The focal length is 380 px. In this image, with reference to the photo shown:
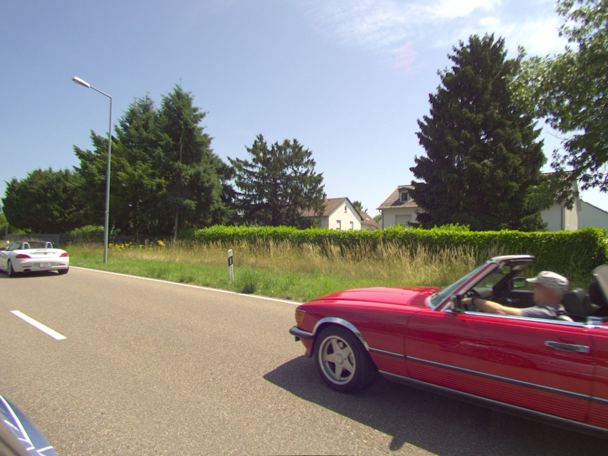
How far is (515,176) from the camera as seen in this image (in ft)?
74.1

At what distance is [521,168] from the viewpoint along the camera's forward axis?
73.3 ft

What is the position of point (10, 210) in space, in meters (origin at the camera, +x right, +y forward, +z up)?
(-43.47, 57.46, 2.55)

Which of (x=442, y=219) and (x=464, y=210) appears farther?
(x=442, y=219)

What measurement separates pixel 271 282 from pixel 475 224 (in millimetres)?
15947

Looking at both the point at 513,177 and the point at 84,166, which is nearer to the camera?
the point at 513,177

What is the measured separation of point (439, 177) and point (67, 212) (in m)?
50.2

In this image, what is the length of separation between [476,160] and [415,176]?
5070mm

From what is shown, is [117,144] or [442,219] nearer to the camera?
[442,219]

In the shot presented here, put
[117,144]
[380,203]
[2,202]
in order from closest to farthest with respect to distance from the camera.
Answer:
[117,144] < [380,203] < [2,202]

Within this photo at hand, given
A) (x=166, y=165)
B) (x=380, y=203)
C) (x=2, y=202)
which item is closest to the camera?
(x=166, y=165)

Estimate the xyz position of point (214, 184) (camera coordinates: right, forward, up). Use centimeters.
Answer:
(-752, 3203, 354)

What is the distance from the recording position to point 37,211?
51852 mm

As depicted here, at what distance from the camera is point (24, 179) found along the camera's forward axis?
6035 centimetres

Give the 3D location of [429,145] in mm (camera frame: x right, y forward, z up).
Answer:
(8702, 25956, 5531)

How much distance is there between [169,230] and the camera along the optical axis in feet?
115

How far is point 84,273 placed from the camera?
47.4 feet

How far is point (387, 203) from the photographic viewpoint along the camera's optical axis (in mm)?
50744

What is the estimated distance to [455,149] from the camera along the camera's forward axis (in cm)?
2287

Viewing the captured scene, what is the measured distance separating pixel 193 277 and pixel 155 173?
23.6 meters

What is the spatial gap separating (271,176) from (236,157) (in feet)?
18.2

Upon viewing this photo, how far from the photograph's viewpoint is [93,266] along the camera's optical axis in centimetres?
1735

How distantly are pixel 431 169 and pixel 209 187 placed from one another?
58.7 feet
